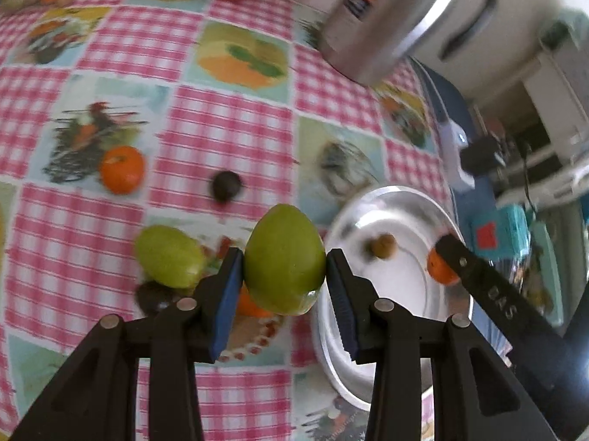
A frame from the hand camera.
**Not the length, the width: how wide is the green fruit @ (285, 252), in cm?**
That'd be about 3.5 centimetres.

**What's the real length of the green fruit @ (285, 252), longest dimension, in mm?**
Around 49 millimetres long.

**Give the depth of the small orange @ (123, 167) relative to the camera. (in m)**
I'd estimate 0.162 metres.

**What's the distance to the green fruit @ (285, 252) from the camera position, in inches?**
Around 4.0 inches.

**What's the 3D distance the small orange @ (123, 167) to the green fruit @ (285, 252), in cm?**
About 13.4 centimetres.

